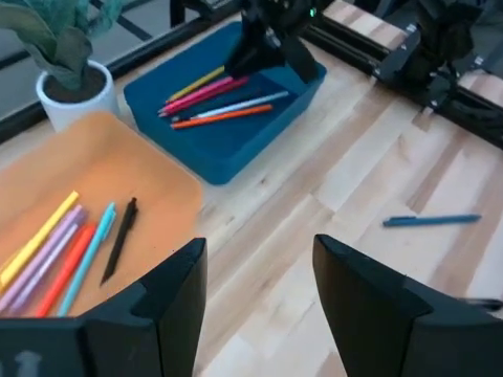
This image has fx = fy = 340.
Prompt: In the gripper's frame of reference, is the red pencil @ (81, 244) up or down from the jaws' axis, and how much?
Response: Down 5.3 inches

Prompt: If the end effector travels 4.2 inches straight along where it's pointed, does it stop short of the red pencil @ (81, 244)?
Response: Yes

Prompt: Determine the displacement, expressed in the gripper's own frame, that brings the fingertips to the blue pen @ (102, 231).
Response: Left 6.3 inches, then down 4.9 inches, then forward 10.4 inches

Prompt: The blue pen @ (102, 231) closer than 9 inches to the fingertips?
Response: No

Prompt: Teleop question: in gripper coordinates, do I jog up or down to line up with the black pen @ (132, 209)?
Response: Down

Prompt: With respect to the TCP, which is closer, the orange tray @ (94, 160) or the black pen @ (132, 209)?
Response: The black pen

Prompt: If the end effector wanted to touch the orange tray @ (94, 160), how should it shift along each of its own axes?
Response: Left 7.5 inches, then down 2.4 inches, then forward 13.7 inches

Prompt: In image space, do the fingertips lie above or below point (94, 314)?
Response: Above

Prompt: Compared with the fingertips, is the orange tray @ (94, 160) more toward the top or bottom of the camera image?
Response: Top

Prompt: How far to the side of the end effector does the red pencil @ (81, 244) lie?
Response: Left 7.0 inches

